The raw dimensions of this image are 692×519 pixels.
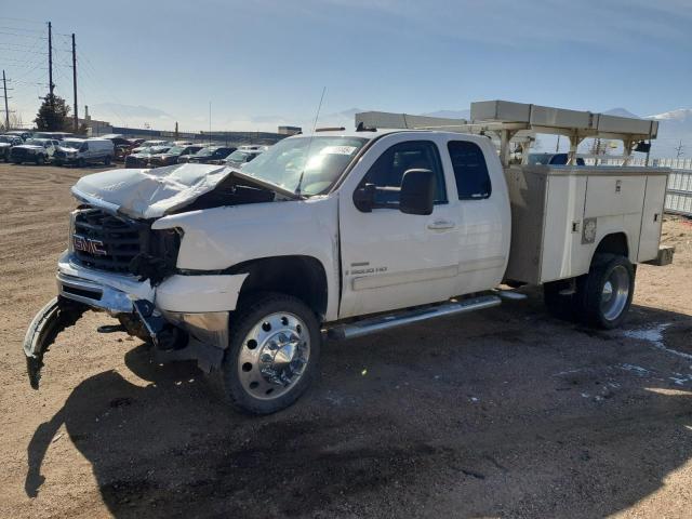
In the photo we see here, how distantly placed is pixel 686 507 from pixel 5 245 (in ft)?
34.6

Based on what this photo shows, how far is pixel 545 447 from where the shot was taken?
399 centimetres

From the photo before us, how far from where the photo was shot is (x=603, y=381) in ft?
17.2

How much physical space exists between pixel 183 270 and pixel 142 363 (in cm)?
177

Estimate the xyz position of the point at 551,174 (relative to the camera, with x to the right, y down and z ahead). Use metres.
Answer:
(1.98, -0.82, 5.71)

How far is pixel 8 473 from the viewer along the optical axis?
3.51 m

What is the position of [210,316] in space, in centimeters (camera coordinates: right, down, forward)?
(-88, 37, 384)

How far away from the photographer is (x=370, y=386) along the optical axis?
4.95 m

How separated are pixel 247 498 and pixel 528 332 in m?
4.26

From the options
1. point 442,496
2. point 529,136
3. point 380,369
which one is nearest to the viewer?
point 442,496

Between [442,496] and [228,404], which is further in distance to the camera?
[228,404]

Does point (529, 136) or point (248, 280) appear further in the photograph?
point (529, 136)

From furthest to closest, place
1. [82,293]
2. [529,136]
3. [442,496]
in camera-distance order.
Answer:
[529,136] → [82,293] → [442,496]

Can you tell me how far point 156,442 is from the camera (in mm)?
3920

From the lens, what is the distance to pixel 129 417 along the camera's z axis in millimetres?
4250

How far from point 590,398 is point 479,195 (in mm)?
1992

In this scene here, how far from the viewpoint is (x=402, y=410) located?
14.8 feet

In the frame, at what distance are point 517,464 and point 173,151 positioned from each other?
35.5m

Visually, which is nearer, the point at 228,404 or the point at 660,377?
the point at 228,404

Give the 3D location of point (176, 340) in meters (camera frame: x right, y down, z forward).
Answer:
(-1.13, 0.54, 3.98)

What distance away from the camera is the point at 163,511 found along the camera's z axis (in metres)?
3.18

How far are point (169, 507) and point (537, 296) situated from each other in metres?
6.25

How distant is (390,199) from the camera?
4738 mm
